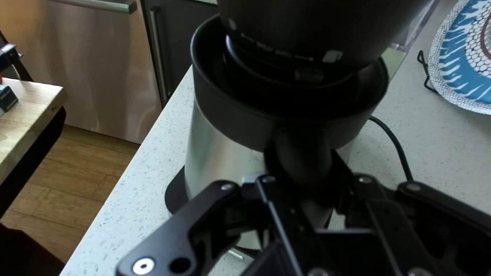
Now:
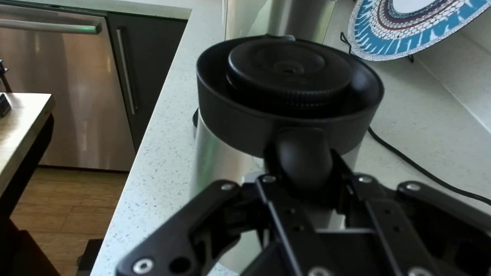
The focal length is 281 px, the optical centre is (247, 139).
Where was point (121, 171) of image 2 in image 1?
hidden
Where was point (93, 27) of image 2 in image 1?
[126, 6]
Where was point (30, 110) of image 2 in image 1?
[36, 106]
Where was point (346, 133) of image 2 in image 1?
moved
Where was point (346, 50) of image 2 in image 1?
[422, 78]
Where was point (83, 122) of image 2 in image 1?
[119, 98]
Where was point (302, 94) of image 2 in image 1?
moved
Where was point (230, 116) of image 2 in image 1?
moved
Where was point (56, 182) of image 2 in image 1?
[96, 147]
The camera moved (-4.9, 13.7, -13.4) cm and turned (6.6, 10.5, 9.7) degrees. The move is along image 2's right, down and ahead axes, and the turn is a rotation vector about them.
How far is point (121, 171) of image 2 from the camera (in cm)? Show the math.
Same point in image 1: hidden, so can't triangulate
Estimated depth ≈ 144.1 cm
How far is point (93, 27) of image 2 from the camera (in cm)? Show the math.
Same point in image 1: (126, 6)
Lens distortion: small
Corrected for the turn = (126, 6) rotated by (-6.6, -10.5, -9.7) degrees = (46, 59)
Parallax in x = 46 − 93 = -47 px
Pixels from centre = 46 − 247 = -201 px
Depth = (focal length × move right − pixels from centre × move ahead) ÷ parallax = (281 × (-4.9) − (-201) × (-13.4)) ÷ (-47) = (-1376.9 − 2693.4) ÷ (-47) = -4070.3 ÷ (-47) = 86.6 cm
